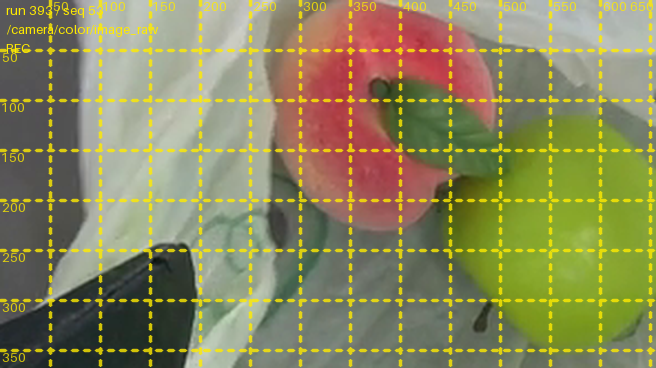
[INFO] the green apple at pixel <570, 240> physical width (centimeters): 7
